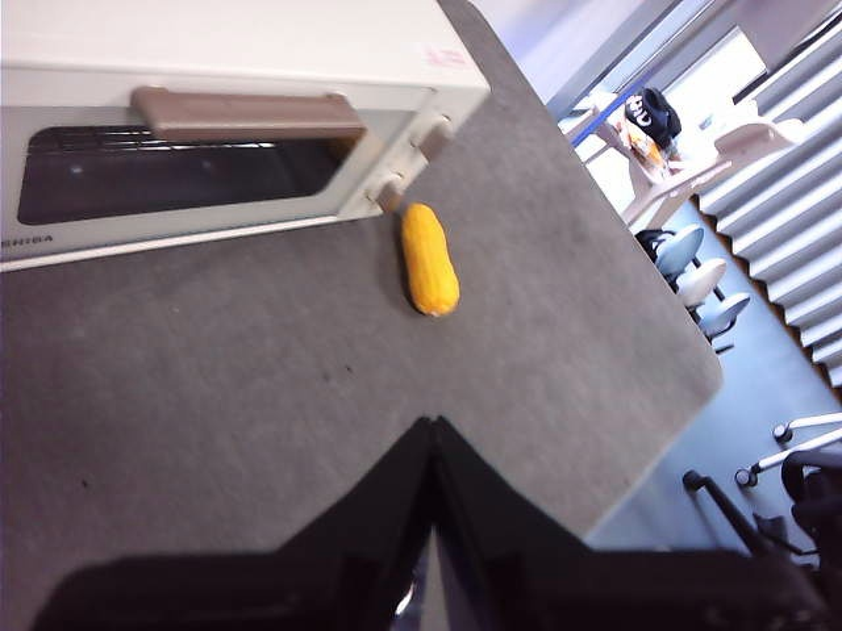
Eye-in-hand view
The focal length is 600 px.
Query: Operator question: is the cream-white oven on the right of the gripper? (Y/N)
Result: N.
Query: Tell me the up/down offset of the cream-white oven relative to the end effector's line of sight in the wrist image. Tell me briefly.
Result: Approximately 5.7 cm up.
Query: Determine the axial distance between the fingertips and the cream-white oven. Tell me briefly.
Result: 20.8 cm along the approach axis.
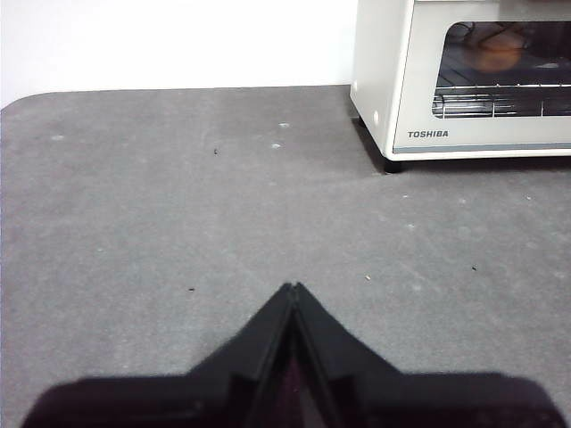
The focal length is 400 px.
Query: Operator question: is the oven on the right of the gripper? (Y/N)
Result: Y.
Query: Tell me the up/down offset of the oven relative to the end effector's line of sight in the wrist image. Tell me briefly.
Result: Approximately 3.3 cm up.
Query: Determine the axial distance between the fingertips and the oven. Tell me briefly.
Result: 30.3 cm along the approach axis.
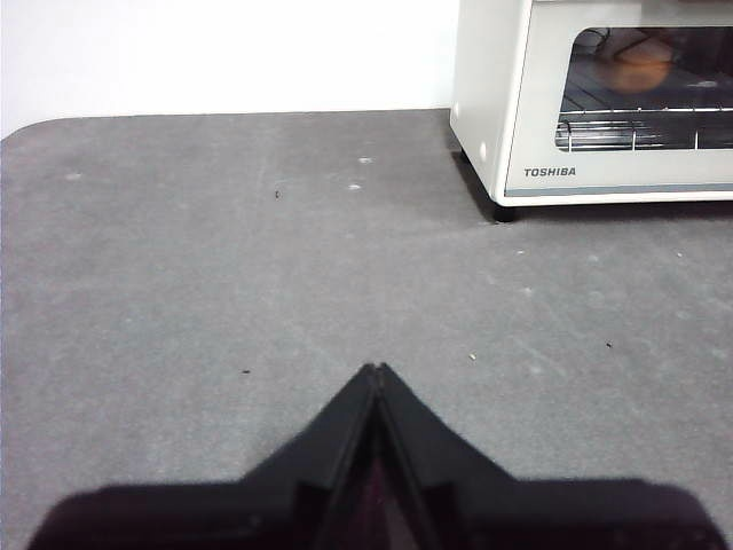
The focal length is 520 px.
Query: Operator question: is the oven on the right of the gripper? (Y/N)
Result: Y.
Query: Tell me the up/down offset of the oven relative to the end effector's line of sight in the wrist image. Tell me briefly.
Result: Approximately 5.2 cm up.
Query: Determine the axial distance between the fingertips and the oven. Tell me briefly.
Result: 29.7 cm along the approach axis.
